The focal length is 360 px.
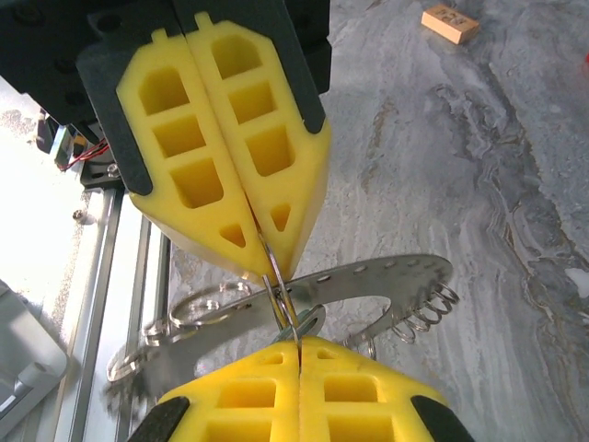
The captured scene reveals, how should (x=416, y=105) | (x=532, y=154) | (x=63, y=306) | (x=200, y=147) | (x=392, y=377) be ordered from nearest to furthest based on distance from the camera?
1. (x=392, y=377)
2. (x=200, y=147)
3. (x=63, y=306)
4. (x=532, y=154)
5. (x=416, y=105)

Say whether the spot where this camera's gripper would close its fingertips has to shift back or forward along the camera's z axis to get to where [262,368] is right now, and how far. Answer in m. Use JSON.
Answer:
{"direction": "back", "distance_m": 0.018}

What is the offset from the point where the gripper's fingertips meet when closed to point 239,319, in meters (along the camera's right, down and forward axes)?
(-0.018, -0.005, 0.018)

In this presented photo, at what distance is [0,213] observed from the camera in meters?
0.327

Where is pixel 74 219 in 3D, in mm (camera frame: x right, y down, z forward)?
(-196, -2, 315)

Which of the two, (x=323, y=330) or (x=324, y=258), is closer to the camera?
(x=323, y=330)

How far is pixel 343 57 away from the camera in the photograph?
1.345 feet

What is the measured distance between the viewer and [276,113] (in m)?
0.087

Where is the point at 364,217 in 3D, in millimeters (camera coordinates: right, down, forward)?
(56, -3, 290)

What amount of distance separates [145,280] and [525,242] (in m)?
0.289

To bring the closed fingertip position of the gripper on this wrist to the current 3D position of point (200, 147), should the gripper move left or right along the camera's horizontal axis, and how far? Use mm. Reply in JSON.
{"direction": "left", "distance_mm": 26}

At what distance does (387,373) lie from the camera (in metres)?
0.072

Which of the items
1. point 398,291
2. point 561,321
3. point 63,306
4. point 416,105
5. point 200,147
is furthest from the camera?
point 416,105

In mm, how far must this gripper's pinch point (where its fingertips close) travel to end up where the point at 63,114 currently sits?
107

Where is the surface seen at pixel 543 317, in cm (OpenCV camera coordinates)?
(16.4, 6.3, 23.5)

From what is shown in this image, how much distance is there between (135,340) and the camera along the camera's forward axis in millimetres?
252

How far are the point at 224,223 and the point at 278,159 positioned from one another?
0.91 inches

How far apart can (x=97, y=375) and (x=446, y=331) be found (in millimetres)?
237

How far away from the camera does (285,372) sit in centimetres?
7.3

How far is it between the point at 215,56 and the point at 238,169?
2.9 cm

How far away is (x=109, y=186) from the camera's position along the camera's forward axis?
332 mm

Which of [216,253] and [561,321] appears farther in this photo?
[561,321]

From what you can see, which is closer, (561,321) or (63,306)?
(561,321)

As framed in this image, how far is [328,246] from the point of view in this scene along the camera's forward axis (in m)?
0.278

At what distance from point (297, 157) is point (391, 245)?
203 millimetres

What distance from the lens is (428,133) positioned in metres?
0.334

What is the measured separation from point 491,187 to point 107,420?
1.078 ft
